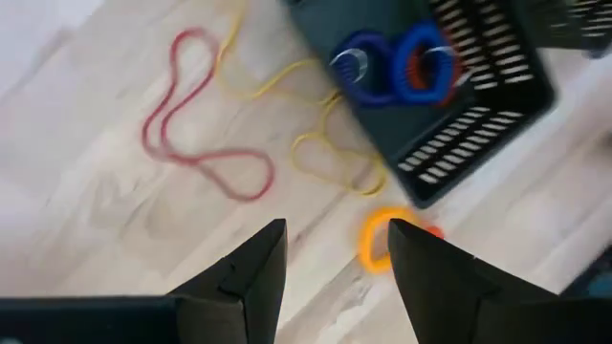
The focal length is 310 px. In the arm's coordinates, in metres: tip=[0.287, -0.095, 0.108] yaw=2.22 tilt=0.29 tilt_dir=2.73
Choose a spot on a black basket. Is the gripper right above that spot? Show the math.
Black basket: pixel (434, 141)
Spot straight below the gripper: (283, 170)
Error right in the image: about 0.104 m
Error up in the image: about 0.019 m
Image right, in the arm's axes = (cos(yaw), sin(yaw)) = (cos(2.22), sin(2.22)) = (-0.605, 0.797)
Image up, in the arm's axes = (-sin(yaw), cos(yaw)) = (-0.797, -0.605)
Move = error right * image right + error up * image up = 0.104 * (-0.605, 0.797) + 0.019 * (-0.797, -0.605) = (-0.078, 0.071) m
Goal = tip + move = (0.287, -0.095) + (-0.078, 0.071) = (0.209, -0.024) m
Length of the move = sqrt((-0.078)^2 + 0.071^2) = 0.105 m
Lined up (within 0.02 m)? 0.105 >= 0.02, so no
